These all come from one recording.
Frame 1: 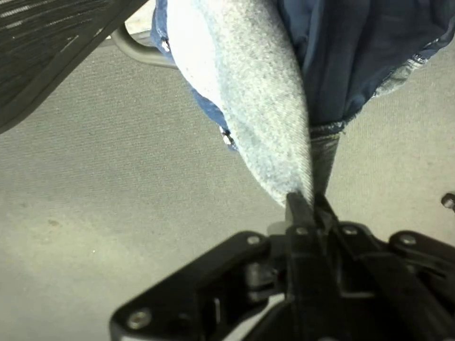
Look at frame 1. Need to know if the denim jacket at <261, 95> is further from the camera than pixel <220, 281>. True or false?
True.
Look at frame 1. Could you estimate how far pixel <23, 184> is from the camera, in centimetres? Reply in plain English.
That's 164.1cm.
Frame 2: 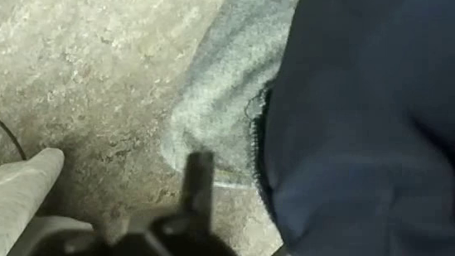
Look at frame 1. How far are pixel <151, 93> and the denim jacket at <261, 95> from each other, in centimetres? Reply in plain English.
About 117.1cm apart.
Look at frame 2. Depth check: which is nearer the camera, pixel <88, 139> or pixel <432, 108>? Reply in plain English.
It looks like pixel <432, 108> is nearer.
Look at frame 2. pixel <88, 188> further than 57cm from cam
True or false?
True.
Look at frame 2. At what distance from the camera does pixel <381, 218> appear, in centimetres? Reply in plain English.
Approximately 18.7cm.
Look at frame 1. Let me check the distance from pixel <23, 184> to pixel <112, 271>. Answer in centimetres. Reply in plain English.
Looks like 73.1cm.
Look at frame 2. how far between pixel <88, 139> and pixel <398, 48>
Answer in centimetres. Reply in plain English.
Just about 112.9cm.
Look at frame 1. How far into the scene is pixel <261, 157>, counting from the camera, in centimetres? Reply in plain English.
16.6cm, roughly.
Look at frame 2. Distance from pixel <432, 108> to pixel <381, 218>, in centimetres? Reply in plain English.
roughly 4.1cm
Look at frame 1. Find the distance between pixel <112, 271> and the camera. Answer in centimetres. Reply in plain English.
Around 206.7cm.
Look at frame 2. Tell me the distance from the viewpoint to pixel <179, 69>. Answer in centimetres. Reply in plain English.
117.4cm, roughly.
